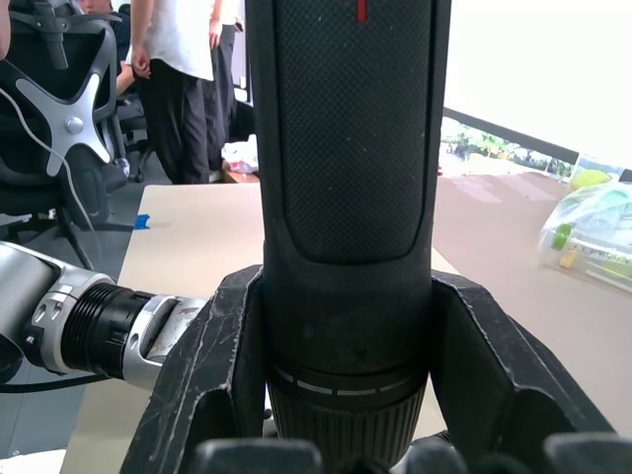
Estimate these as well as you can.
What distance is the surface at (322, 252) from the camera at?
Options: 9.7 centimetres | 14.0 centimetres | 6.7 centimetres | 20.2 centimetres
6.7 centimetres
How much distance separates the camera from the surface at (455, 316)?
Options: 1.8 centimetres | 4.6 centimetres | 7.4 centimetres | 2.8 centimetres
7.4 centimetres
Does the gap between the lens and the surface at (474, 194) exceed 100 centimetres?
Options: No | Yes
No
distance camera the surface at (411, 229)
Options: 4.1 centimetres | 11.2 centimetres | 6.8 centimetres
6.8 centimetres
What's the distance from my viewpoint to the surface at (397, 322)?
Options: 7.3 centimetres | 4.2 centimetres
7.3 centimetres
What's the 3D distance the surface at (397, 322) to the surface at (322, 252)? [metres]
0.020 metres.
